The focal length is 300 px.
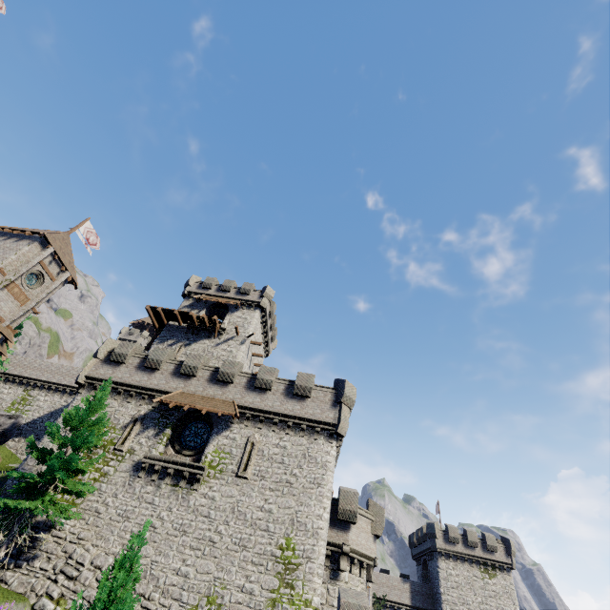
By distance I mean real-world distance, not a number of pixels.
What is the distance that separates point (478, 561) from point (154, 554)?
1810 inches

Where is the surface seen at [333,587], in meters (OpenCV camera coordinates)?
(1.76, 17.71, 19.11)

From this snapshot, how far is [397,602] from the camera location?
40281 mm

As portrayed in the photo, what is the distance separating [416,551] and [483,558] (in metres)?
10.6

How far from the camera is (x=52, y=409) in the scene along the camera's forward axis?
35688mm

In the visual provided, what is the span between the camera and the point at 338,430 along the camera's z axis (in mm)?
21016

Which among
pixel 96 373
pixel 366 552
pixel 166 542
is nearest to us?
pixel 166 542

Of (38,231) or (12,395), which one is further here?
(12,395)

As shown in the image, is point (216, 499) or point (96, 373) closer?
point (216, 499)

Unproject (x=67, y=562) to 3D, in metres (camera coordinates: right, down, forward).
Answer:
(-12.15, 13.17, 15.58)

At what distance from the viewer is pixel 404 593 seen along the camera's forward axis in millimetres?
40969

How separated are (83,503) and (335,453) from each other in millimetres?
15414

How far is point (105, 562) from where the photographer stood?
15.8 m

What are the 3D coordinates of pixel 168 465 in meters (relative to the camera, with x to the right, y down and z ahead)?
(-8.57, 10.06, 19.11)

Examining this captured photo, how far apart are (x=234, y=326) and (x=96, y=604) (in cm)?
2701

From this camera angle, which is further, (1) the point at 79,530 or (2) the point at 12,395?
(2) the point at 12,395

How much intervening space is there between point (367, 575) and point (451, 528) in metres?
30.8

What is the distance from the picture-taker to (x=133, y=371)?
944 inches

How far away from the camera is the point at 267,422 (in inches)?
855

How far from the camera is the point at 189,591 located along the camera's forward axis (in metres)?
15.4

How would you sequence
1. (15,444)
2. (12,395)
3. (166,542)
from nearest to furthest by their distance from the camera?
(166,542)
(15,444)
(12,395)

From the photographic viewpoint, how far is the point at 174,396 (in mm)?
21984

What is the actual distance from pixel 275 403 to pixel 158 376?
9.51 meters
